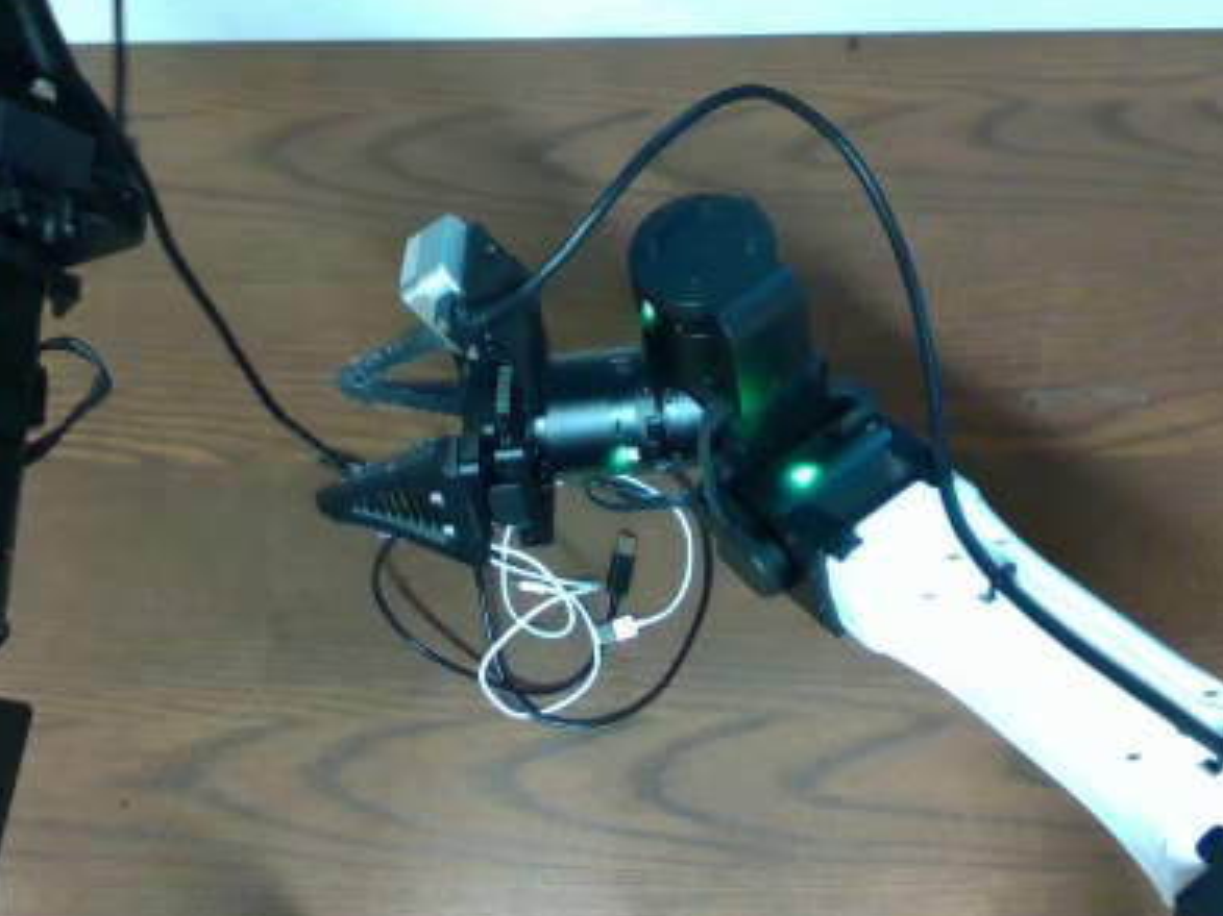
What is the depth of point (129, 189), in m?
0.37
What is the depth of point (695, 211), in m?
0.56
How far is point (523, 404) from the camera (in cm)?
60.6
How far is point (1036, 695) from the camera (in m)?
0.49
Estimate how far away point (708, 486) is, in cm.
59.0
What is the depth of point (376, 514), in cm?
63.5
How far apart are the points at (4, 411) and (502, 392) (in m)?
0.28
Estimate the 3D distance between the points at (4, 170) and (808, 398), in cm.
34.7
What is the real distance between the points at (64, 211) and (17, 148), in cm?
2.9
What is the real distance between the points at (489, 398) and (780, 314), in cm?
13.7
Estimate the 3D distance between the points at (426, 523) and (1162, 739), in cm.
31.6
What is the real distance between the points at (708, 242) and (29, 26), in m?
0.26
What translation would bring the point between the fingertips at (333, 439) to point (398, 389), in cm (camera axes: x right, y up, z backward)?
2.8, 2.6, -2.6
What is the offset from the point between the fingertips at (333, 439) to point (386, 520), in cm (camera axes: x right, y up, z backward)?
2.7, -3.8, 2.6
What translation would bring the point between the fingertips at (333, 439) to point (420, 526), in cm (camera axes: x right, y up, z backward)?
4.3, -4.1, 2.7
